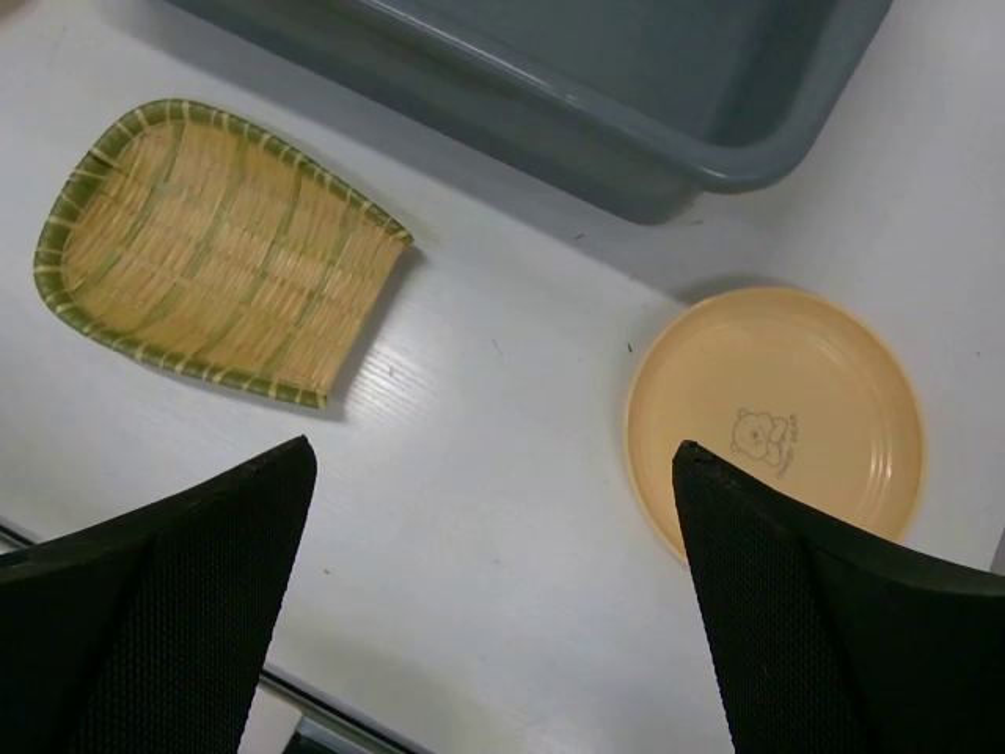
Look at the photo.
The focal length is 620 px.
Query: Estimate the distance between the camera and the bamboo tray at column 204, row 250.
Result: 41.0 cm.
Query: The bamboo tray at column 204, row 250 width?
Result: 20.7 cm.
